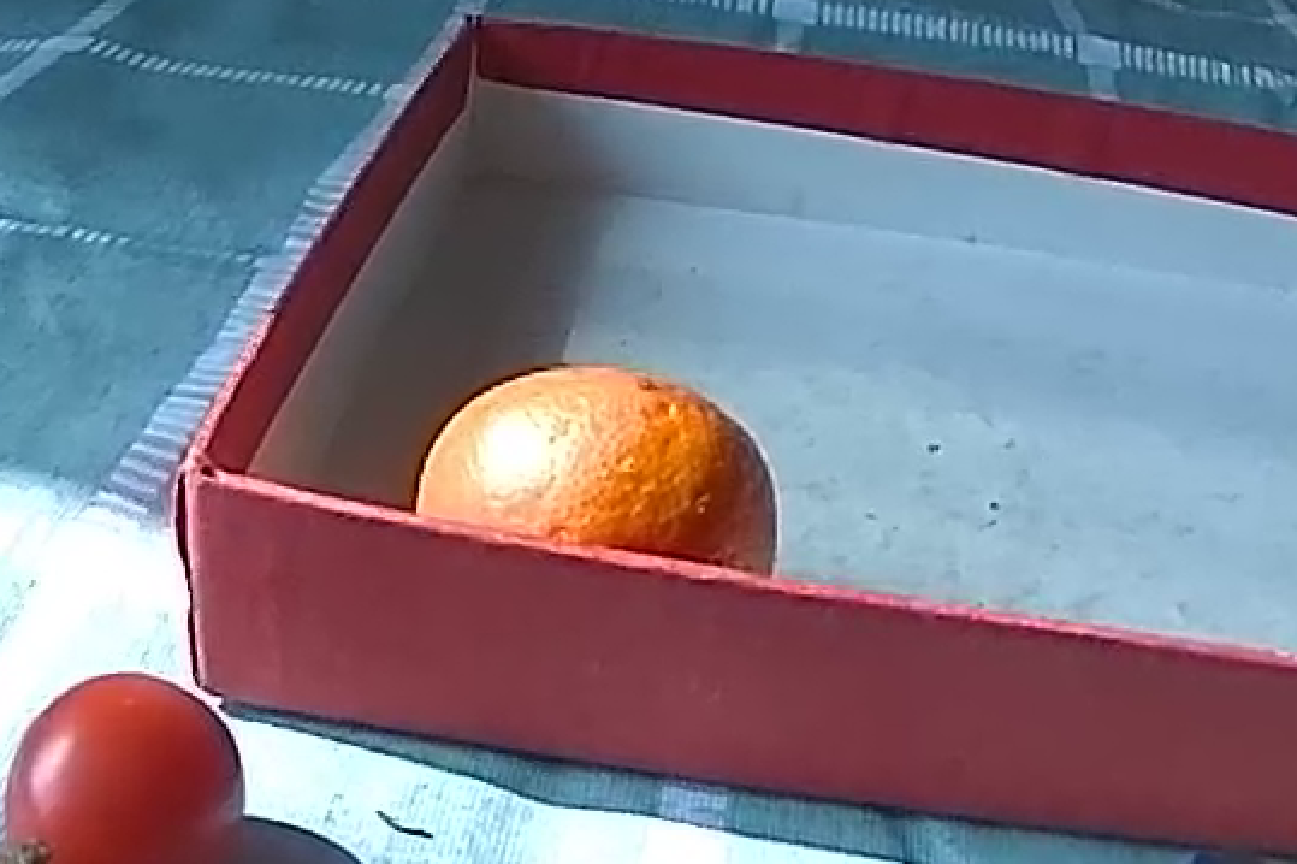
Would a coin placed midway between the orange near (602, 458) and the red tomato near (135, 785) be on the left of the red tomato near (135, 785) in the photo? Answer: no
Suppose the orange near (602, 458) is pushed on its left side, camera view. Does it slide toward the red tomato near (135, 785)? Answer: no
